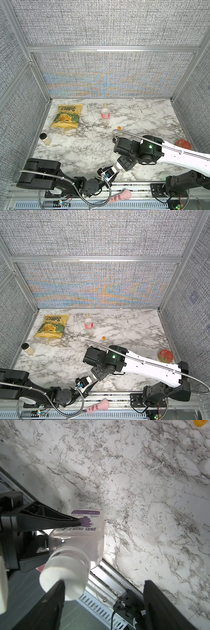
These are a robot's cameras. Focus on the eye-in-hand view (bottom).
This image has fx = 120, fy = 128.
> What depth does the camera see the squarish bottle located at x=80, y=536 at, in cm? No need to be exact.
16 centimetres
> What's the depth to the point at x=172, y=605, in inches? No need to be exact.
3 inches
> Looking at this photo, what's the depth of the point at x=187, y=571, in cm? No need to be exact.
33 centimetres
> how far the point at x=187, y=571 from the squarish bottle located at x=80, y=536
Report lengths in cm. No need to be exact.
33 centimetres
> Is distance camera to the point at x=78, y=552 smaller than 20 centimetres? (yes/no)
yes
